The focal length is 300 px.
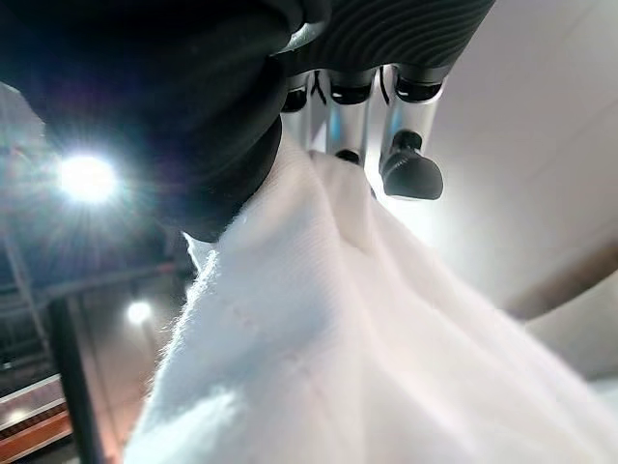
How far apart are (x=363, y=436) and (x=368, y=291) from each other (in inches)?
1.17

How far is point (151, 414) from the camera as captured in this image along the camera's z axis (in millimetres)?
58

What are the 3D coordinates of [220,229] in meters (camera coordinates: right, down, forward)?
(-0.020, -0.004, 0.080)

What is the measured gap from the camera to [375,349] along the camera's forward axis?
0.064 metres

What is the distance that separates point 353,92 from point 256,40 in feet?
0.205

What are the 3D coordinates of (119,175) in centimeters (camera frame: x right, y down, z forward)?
(-3.5, -1.4, 6.1)

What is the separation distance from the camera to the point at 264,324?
0.206 ft

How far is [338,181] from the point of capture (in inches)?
3.87

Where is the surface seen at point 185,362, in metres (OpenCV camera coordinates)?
(-0.022, 0.023, 0.061)

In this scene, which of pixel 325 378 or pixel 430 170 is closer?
pixel 325 378

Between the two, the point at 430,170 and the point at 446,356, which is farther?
the point at 430,170

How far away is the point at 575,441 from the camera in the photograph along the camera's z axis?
0.220 feet

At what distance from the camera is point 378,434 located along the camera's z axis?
0.183ft

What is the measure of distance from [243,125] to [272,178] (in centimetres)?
2.1

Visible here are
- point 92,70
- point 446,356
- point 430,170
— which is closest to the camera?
point 92,70

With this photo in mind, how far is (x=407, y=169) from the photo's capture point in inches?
4.62

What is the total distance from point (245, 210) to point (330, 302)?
3.1 cm

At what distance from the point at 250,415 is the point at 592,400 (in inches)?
4.24

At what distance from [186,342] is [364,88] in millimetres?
102

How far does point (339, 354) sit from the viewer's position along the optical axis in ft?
0.197

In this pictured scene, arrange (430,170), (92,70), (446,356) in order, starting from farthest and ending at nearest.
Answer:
(430,170) → (446,356) → (92,70)

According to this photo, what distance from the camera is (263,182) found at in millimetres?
79

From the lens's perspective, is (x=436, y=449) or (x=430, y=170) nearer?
(x=436, y=449)
